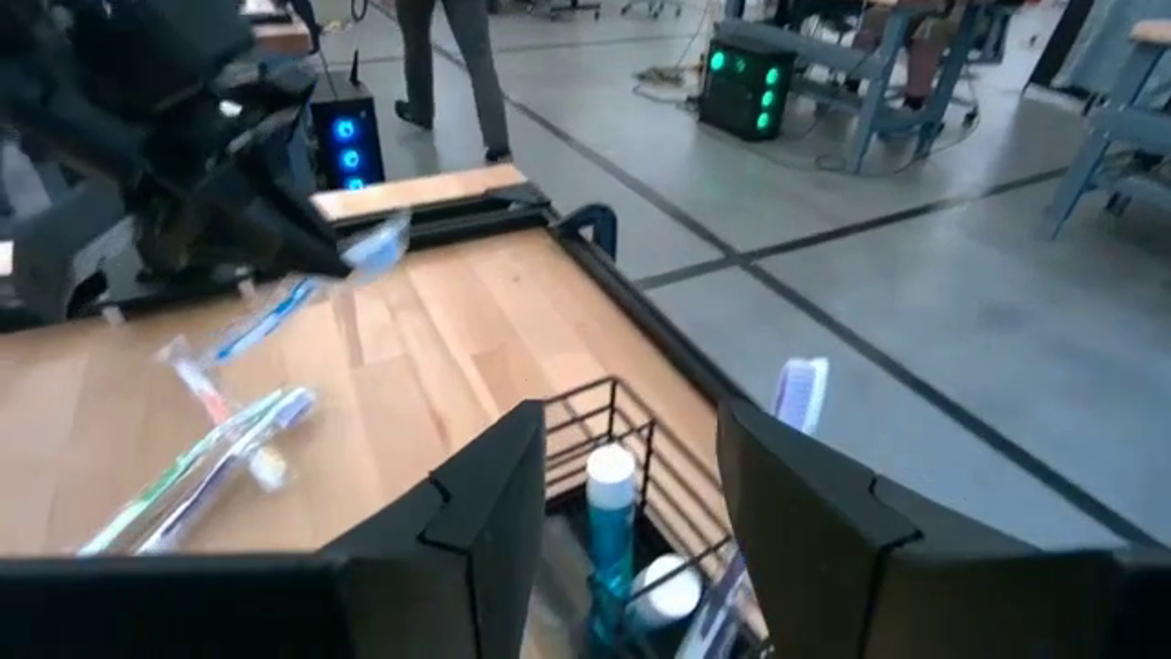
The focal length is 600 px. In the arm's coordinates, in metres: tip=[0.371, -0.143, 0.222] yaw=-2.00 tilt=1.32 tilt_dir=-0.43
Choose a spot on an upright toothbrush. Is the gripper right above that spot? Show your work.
Upright toothbrush: at (800, 392)
Going straight down, the gripper lands: below the picture
Offset right in the picture ≈ 0.074 m
Offset up in the picture ≈ 0.092 m
Picture right, in the arm's axes = (cos(yaw), sin(yaw)) = (cos(-2.00), sin(-2.00)) = (-0.416, -0.909)
Picture up, in the arm's axes = (-sin(yaw), cos(yaw)) = (0.909, -0.416)
Move = offset right × picture right + offset up × picture up = 0.074 × (-0.416, -0.909) + 0.092 × (0.909, -0.416) = (0.053, -0.106) m
Target = tip + move = (0.371, -0.143) + (0.053, -0.106) = (0.424, -0.249) m
Distance to move = √(0.053² + (-0.106)²) = 0.119 m
Lined up (within 0.02 m)? 0.119 ≥ 0.02, so no
